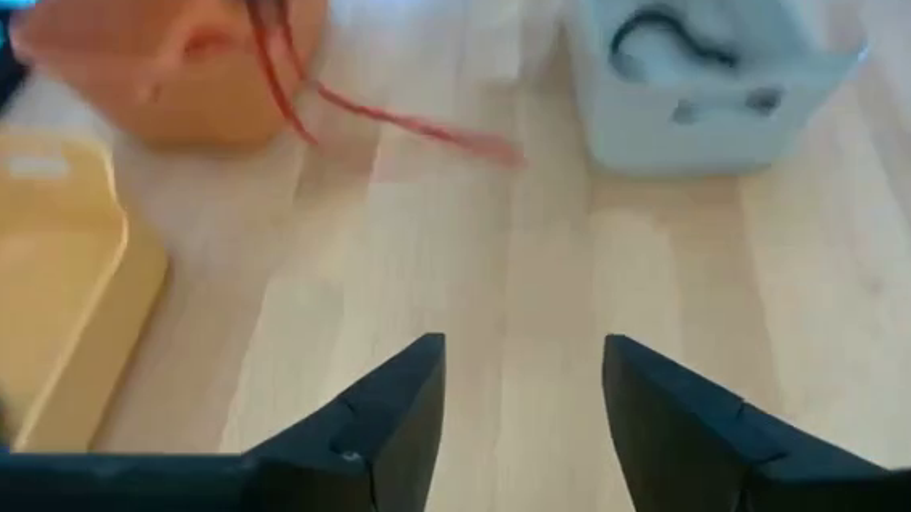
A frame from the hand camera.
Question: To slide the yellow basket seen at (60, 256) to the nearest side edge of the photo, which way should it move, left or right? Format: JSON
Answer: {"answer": "left"}

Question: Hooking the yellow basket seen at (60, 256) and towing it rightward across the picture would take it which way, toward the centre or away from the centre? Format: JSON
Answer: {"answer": "toward the centre"}

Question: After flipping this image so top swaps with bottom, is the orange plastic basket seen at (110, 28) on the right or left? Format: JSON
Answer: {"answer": "left"}

